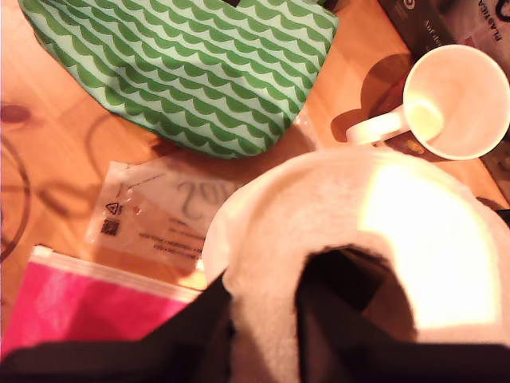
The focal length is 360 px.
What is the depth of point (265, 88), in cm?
27.4
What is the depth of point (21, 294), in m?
0.290
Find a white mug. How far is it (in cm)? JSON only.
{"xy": [454, 99], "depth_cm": 29.7}
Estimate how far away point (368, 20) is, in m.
0.333
